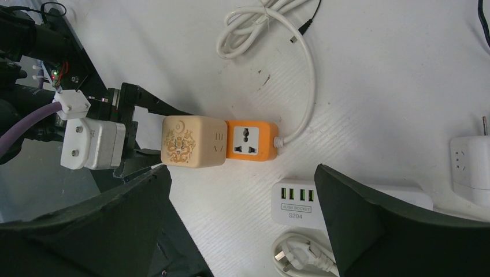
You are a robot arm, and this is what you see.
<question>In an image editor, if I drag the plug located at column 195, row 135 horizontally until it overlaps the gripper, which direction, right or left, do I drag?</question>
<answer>right</answer>
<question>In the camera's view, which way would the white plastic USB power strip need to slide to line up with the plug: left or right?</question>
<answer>left</answer>
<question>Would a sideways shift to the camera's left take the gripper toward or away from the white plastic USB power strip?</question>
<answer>away from</answer>
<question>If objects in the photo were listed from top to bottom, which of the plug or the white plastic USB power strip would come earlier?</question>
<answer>the plug</answer>
